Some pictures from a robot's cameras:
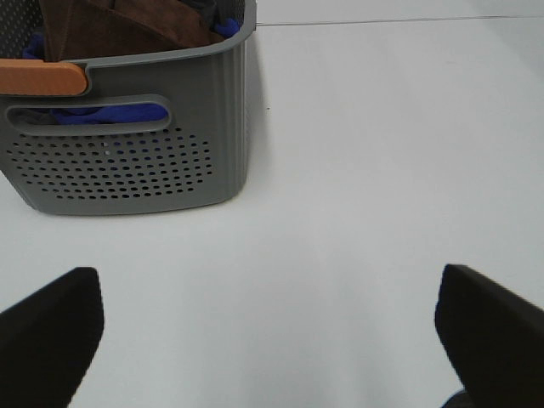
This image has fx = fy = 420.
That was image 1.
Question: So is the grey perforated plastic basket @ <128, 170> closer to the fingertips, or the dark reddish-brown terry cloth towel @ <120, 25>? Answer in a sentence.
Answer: Go with the grey perforated plastic basket.

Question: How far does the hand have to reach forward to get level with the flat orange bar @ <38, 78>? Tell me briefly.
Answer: Looks like 194 millimetres.

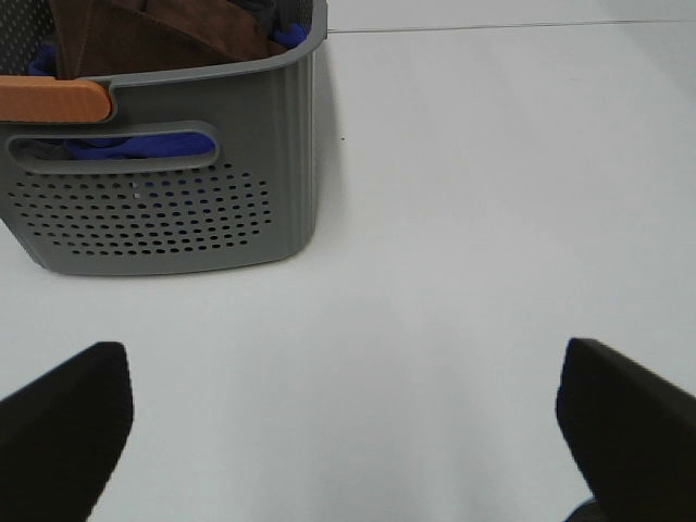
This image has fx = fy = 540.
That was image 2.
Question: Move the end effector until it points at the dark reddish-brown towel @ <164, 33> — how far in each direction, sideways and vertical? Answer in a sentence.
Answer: Move 140 millimetres left and 72 millimetres up to align with the dark reddish-brown towel @ <164, 33>.

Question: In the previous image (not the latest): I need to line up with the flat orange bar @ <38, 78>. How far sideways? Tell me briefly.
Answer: 154 millimetres left, approximately.

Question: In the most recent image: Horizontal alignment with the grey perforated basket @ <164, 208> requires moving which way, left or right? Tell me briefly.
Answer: Left for the grey perforated basket @ <164, 208>.

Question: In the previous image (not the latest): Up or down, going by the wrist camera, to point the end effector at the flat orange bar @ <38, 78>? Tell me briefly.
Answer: In the picture, up.

